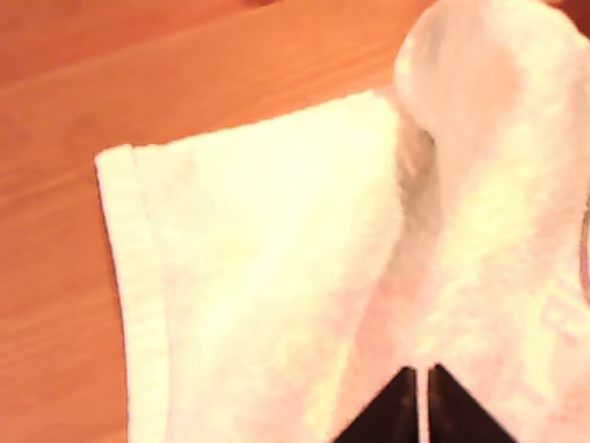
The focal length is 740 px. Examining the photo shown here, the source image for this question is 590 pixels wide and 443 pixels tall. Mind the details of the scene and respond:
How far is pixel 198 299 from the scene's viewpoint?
0.839 feet

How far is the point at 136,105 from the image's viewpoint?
0.959 feet

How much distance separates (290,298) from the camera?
0.255m

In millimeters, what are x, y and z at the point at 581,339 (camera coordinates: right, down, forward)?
(85, 35, 212)

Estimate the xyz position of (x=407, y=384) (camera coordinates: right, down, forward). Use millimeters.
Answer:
(19, 27, 121)

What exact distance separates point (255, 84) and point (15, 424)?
145 mm

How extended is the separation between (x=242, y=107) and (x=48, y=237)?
3.28 inches

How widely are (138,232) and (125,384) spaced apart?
5.2 centimetres

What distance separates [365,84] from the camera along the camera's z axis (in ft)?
0.954

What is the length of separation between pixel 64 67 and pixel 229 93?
6.4cm

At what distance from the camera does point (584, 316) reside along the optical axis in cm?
21.3

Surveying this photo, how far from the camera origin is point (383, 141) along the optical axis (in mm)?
278

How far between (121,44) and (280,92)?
65 millimetres

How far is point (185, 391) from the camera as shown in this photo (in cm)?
24.4

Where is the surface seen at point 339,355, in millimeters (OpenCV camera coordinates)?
(15, 45, 246)

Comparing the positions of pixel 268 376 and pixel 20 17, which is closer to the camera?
pixel 268 376

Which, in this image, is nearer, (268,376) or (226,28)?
(268,376)

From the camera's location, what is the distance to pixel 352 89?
290 mm

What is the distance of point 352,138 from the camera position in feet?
0.919

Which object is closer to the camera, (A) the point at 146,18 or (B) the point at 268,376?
(B) the point at 268,376

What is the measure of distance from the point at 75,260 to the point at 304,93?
103 millimetres
